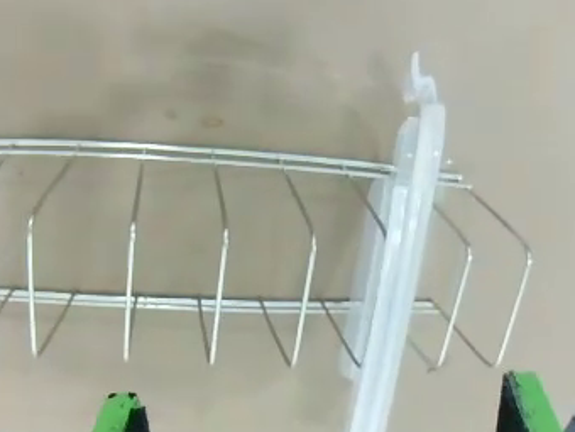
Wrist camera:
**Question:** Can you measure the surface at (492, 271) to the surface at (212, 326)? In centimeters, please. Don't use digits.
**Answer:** Nineteen centimetres

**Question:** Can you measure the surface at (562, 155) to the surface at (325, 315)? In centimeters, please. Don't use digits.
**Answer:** Nineteen centimetres

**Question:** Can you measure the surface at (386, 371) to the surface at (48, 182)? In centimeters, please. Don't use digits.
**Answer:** Twenty-two centimetres

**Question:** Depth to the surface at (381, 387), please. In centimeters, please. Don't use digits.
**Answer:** Twenty-one centimetres

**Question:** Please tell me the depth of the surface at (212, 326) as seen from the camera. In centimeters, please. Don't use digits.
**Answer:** Thirty-seven centimetres

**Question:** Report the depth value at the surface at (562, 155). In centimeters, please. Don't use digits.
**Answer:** Thirty-seven centimetres

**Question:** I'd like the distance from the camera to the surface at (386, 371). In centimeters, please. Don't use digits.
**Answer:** Twenty-one centimetres

